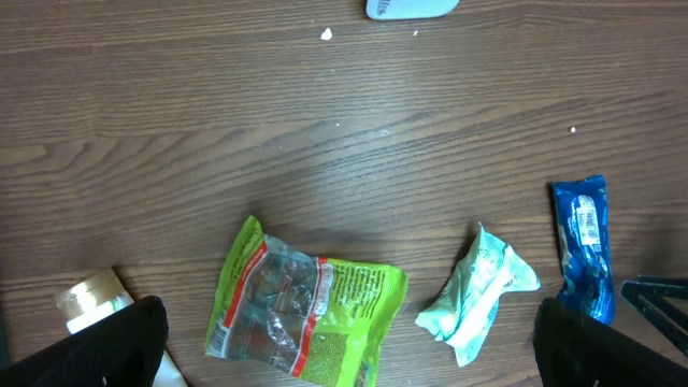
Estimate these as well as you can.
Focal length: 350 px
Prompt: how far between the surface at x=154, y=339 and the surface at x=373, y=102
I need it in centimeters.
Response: approximately 30.3cm

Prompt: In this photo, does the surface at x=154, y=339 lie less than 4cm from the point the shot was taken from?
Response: no

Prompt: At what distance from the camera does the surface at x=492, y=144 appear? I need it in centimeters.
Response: approximately 36.2cm

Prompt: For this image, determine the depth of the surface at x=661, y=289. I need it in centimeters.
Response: approximately 28.1cm

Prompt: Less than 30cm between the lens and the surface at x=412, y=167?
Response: no

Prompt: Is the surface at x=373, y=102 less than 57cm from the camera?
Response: yes

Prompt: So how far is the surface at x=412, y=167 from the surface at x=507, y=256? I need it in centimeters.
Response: approximately 12.5cm

